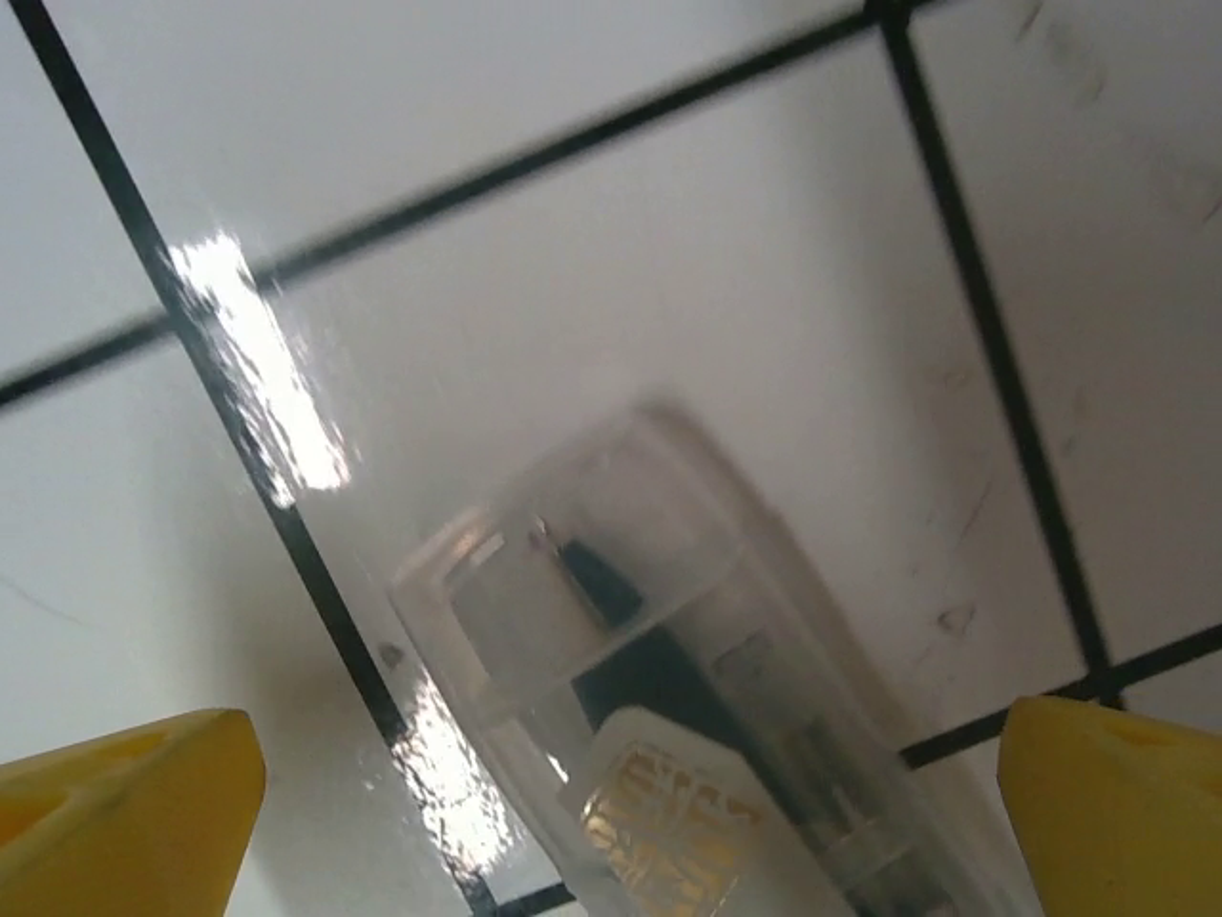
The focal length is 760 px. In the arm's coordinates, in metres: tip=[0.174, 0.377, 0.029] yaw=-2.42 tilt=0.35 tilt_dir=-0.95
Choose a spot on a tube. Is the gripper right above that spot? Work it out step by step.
Tube: at (707, 765)
Spot straight below the gripper: (623, 705)
Error right in the image ≈ 0.010 m
Error up in the image ≈ -0.008 m
Image right, in the arm's axes = (cos(yaw), sin(yaw)) = (cos(-2.42), sin(-2.42)) = (-0.751, -0.661)
Image up, in the arm's axes = (-sin(yaw), cos(yaw)) = (0.661, -0.751)
Move = error right · image right + error up · image up = 0.010 · (-0.751, -0.661) + (-0.008) · (0.661, -0.751) = (-0.013, -0.001) m
Goal = tip + move = (0.174, 0.377) + (-0.013, -0.001) = (0.161, 0.376) m
Distance to move = √((-0.013)² + (-0.001)²) = 0.013 m
Lined up (within 0.02 m)? 0.013 < 0.02, so yes
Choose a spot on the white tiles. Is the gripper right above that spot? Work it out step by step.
White tiles: at (631, 287)
Spot straight below the gripper: (623, 705)
Error right in the image ≈ 0.002 m
Error up in the image ≈ 0.057 m
Image right, in the arm's axes = (cos(yaw), sin(yaw)) = (cos(-2.42), sin(-2.42)) = (-0.751, -0.661)
Image up, in the arm's axes = (-sin(yaw), cos(yaw)) = (0.661, -0.751)
Move = error right · image right + error up · image up = 0.002 · (-0.751, -0.661) + 0.057 · (0.661, -0.751) = (0.036, -0.044) m
Goal = tip + move = (0.174, 0.377) + (0.036, -0.044) = (0.210, 0.333) m
Distance to move = √(0.036² + (-0.044)²) = 0.057 m
Lined up (within 0.02 m)? 0.057 ≥ 0.02, so no
